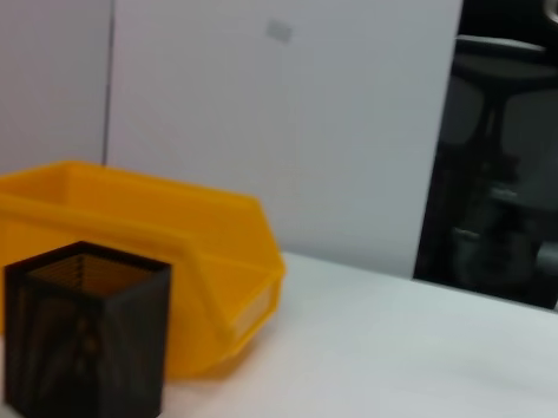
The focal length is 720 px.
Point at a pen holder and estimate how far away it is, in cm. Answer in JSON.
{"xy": [85, 305], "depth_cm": 40.3}
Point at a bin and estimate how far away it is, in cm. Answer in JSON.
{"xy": [214, 235], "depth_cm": 62.9}
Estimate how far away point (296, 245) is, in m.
0.893
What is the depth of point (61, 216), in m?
0.510
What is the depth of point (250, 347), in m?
0.605
